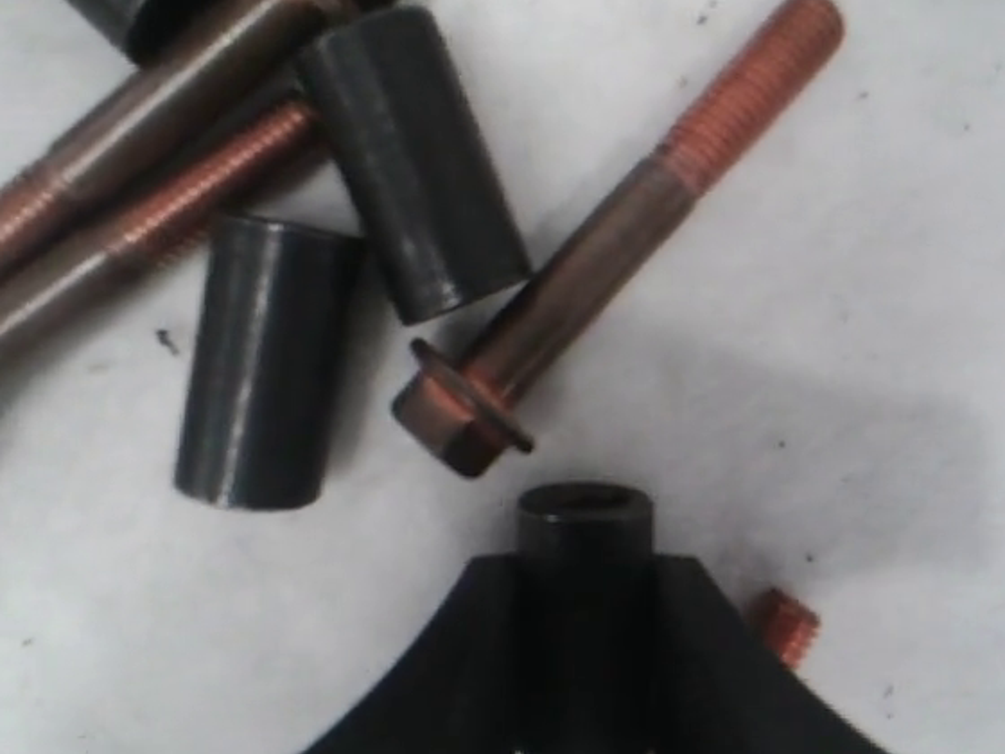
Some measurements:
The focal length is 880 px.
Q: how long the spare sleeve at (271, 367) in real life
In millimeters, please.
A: Estimated 34mm.
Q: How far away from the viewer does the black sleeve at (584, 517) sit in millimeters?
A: Roughly 104mm from the viewpoint.
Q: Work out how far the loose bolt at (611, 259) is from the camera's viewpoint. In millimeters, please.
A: Its depth is about 112mm.
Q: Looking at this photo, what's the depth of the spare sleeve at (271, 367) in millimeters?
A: 103mm, roughly.
